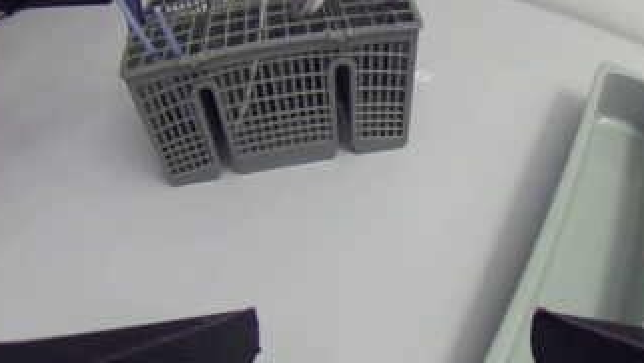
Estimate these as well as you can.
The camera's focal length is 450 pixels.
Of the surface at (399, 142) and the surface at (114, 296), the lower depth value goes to the surface at (114, 296).
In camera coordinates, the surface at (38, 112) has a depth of 0.496 m.
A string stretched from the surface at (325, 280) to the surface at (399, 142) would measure 0.140 m.
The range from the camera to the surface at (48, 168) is 0.421 m.
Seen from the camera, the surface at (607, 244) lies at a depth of 0.296 m.
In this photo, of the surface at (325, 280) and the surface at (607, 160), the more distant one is the surface at (607, 160).
